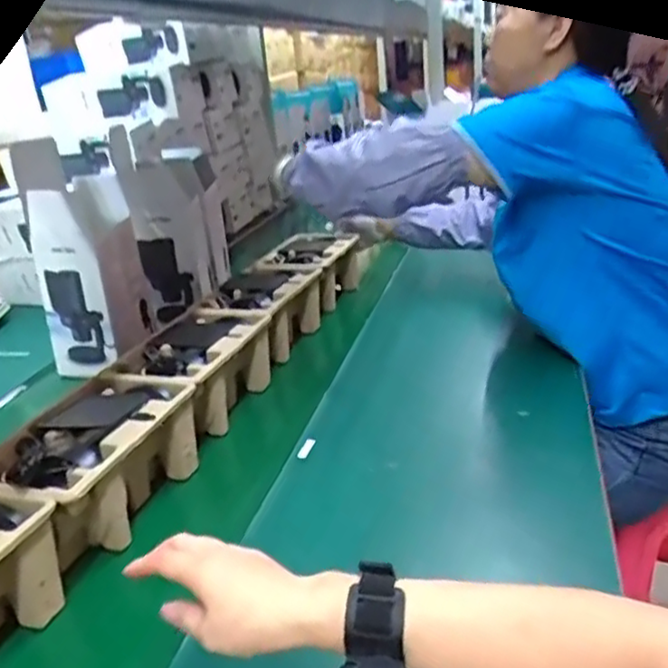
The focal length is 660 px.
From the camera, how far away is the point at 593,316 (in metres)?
0.93

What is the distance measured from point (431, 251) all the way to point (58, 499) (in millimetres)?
899

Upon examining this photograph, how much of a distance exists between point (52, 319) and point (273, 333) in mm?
362

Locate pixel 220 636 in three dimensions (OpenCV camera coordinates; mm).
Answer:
(-71, 188, 413)

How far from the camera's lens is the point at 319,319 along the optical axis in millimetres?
1191

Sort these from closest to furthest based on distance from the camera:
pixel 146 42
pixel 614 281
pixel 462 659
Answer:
pixel 462 659, pixel 614 281, pixel 146 42

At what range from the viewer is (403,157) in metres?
0.87

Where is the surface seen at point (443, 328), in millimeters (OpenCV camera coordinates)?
(195, -10, 1178)

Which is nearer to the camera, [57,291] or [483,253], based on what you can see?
[57,291]

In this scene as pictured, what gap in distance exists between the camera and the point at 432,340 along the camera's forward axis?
3.762 ft

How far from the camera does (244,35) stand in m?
2.04

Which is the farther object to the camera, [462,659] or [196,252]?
[196,252]

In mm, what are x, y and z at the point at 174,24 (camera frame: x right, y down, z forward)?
(-397, -768, 1653)

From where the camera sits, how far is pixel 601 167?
820 millimetres

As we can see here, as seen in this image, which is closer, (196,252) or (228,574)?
(228,574)

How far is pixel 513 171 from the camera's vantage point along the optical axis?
2.839 feet

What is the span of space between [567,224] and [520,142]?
0.14 meters

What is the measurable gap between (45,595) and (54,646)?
0.238ft

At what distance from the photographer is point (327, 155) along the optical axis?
3.049 ft

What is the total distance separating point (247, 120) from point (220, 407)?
4.489 feet

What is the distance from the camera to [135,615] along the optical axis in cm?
69.5

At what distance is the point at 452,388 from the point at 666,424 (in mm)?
304

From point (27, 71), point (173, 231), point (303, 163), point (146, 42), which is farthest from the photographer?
point (27, 71)
